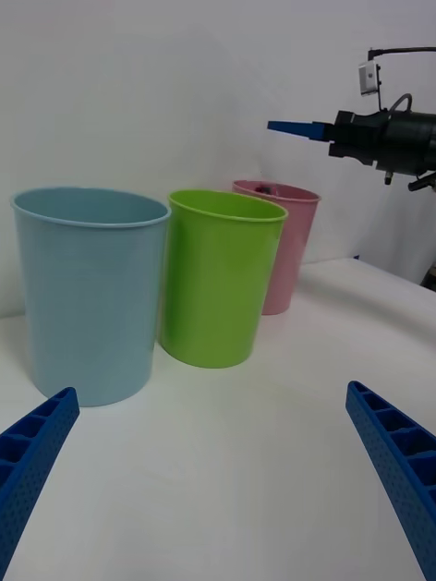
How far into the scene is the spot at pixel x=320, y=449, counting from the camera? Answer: about 38.2 cm
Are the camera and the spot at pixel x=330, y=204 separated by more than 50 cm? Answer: yes
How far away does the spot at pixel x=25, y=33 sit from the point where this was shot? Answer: about 40.5 cm
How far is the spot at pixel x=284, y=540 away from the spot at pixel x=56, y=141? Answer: about 51.1 cm
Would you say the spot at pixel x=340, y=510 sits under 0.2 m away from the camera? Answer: no
